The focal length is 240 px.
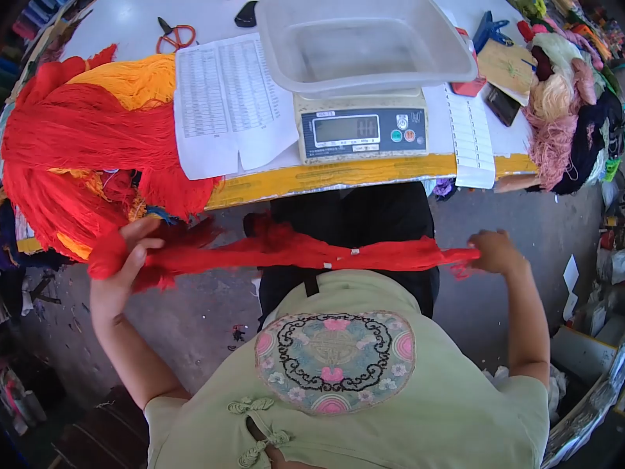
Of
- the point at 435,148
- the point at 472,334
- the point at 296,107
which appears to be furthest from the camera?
the point at 472,334

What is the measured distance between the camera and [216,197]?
1.192ft

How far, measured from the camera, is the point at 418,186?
20.47 inches

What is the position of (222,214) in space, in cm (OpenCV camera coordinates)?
(-38.5, -8.3, 98.0)

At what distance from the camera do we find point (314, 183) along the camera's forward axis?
0.362 m

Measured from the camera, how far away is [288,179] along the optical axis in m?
0.362

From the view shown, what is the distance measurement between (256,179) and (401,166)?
231mm

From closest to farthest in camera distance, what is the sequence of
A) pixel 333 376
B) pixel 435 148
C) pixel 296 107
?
pixel 333 376 < pixel 296 107 < pixel 435 148

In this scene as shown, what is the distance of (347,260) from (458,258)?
251mm

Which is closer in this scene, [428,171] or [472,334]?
[428,171]

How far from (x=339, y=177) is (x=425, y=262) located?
266mm

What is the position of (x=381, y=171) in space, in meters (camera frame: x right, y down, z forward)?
(0.108, -0.099, 0.361)

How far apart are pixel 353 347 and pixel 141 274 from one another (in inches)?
17.21

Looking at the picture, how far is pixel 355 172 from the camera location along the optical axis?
362 mm

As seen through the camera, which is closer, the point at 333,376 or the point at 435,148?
the point at 333,376

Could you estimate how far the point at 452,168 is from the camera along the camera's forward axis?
1.176 ft

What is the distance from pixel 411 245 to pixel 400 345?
31.2 centimetres

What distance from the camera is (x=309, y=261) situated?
17.93 inches

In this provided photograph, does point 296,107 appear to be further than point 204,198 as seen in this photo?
No

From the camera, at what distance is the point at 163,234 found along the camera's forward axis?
17.80 inches

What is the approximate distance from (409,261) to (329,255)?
166 mm

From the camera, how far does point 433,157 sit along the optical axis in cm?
35.9

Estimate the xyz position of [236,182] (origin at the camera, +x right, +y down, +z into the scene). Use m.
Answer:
(-0.120, -0.081, 0.363)
